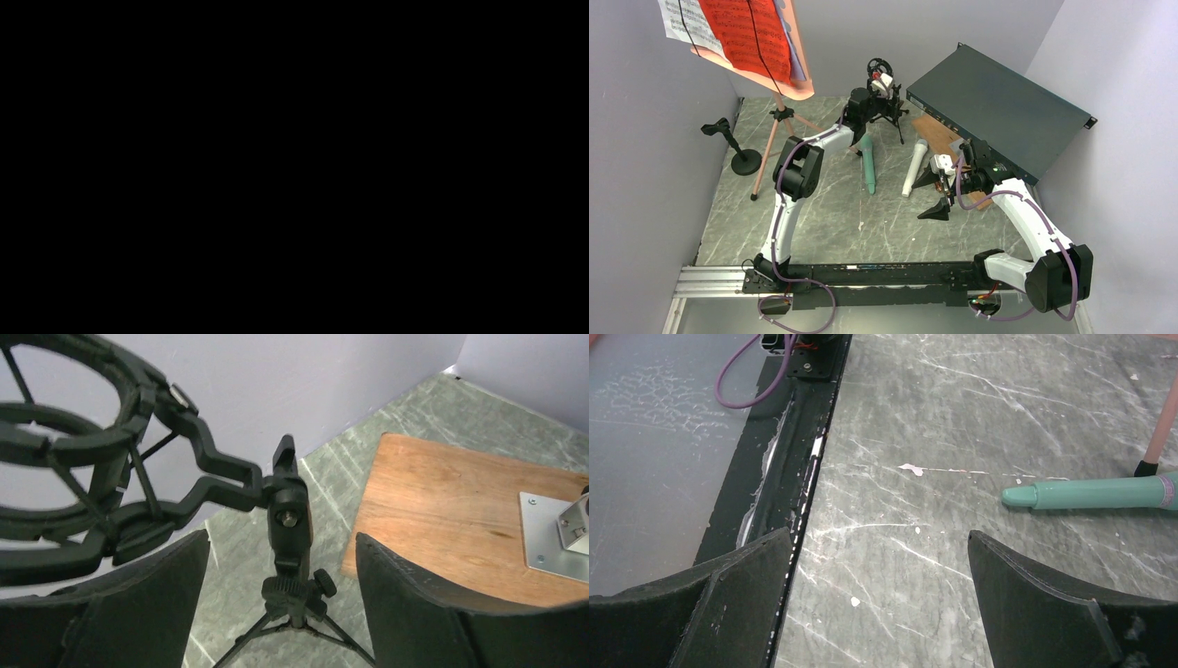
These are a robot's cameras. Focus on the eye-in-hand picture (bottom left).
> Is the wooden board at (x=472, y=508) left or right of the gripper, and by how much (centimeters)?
20.6 centimeters right or so.
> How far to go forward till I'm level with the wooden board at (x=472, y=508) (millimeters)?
Approx. 128 millimeters.
